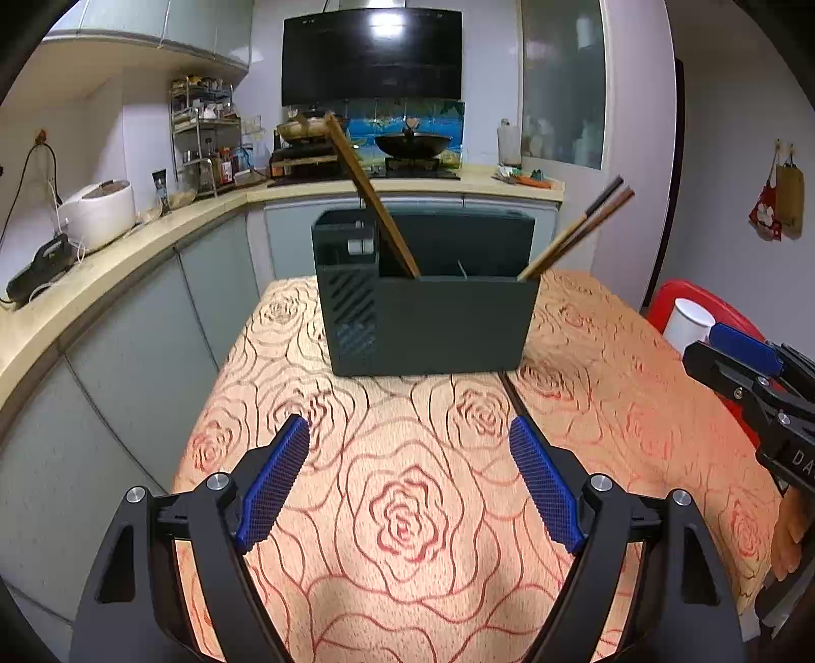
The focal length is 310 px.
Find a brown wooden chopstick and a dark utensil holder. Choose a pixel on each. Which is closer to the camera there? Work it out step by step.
Brown wooden chopstick: at (346, 155), depth ~ 17.5 cm
Dark utensil holder: at (459, 319), depth ~ 29.7 cm
Comparison: 17.5 < 29.7
Closer: brown wooden chopstick
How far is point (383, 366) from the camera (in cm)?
32.8
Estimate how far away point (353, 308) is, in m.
0.286
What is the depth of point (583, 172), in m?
0.847
